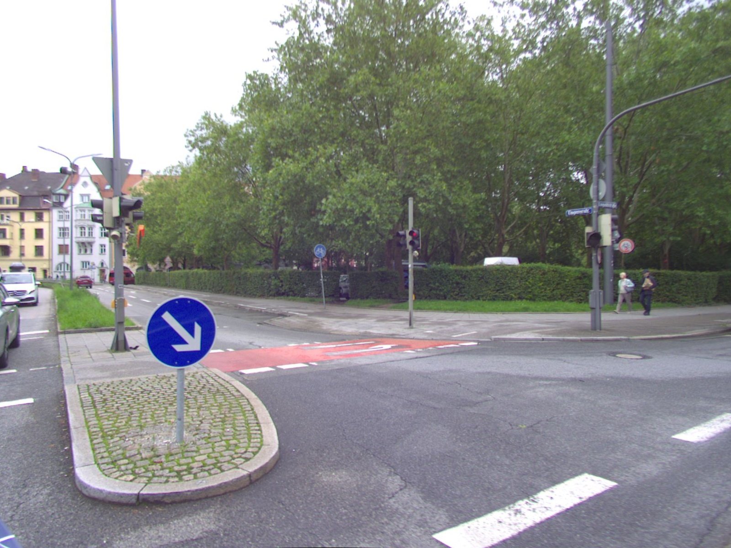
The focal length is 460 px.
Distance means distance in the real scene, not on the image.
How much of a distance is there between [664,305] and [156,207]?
52104 mm

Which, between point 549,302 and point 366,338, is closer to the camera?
point 366,338

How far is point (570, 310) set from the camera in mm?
18472

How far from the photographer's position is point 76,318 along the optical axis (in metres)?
12.5

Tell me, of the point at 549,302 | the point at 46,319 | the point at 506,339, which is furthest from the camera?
the point at 549,302

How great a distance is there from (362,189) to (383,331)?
22.1 ft

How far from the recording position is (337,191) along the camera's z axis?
17689 millimetres

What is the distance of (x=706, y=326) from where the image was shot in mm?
15150

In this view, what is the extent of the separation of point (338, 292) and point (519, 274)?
9.75m

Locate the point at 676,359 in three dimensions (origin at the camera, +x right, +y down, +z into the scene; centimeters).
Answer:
(586, 157, 913)

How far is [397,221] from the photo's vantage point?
19081 millimetres

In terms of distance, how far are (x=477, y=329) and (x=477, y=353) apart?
12.9 ft

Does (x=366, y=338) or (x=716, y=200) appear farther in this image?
(x=716, y=200)

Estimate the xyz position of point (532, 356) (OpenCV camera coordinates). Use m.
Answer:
(3.32, 1.60, 9.44)

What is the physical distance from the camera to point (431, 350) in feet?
32.9

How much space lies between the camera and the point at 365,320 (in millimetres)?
16122

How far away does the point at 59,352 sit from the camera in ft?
29.7

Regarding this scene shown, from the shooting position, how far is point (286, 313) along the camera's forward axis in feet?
65.7

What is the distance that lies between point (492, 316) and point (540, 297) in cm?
601

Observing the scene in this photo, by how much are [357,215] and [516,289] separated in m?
9.23

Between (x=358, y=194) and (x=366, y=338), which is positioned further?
(x=358, y=194)

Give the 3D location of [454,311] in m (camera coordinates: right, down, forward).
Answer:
(3.47, 1.41, 18.26)

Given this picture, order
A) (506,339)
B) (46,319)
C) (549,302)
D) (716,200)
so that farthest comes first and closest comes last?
(716,200) > (549,302) > (46,319) > (506,339)
